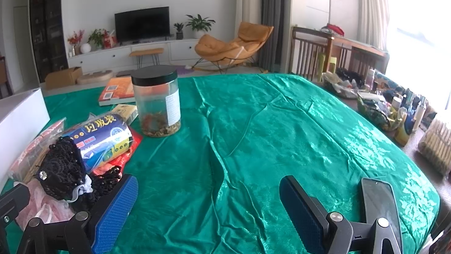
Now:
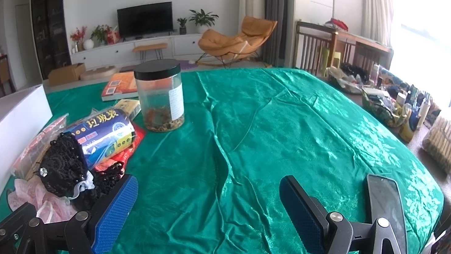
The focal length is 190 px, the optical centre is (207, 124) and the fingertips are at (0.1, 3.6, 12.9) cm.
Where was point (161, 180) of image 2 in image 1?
[157, 184]
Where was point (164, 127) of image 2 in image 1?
[160, 132]
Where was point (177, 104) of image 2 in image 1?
[174, 110]
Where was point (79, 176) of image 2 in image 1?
[78, 179]
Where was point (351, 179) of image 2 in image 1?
[345, 183]
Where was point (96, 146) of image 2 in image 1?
[93, 151]
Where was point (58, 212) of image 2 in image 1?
[56, 214]
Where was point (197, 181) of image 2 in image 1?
[193, 185]
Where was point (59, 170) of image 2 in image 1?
[58, 174]
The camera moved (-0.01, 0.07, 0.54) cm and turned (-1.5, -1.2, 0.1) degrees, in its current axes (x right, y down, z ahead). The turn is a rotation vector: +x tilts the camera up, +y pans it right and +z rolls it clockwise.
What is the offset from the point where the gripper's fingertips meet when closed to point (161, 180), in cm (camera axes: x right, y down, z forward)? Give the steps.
Match in image 1: (157, 184)
Lens distortion: small
Corrected for the turn = (157, 184) rotated by (1.5, 1.2, -0.1) degrees = (162, 178)
Parallax in y = 178 - 180 = -2 px, too small to triangulate
Estimated depth: about 25.0 cm
Right of the camera: about -6.3 cm
Down from the camera: about 7.8 cm
Offset = (right, down, depth) - fingertips = (-6.3, 7.8, 25.0) - (0.1, 3.6, 12.9) = (-6.4, 4.2, 12.1) cm
If I closed now, would that point be between the fingertips? no
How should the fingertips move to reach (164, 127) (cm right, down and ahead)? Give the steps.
Match in image 1: (160, 132)
Lens distortion: small
Corrected for the turn = (160, 132) rotated by (1.5, 1.2, -0.1) degrees = (164, 127)
Parallax in x = 164 - 164 = 0 px, too small to triangulate
Estimated depth: about 34.5 cm
Right of the camera = (x - centre x) * depth / focal length = (164 - 207) * 34.5 / 190 = -7.8 cm
Down from the camera = (y - centre y) * depth / focal length = (127 - 124) * 34.5 / 190 = 0.5 cm
Offset = (right, down, depth) - fingertips = (-7.8, 0.5, 34.5) - (0.1, 3.6, 12.9) = (-7.9, -3.1, 21.6) cm
If I closed now, would that point be between the fingertips? no
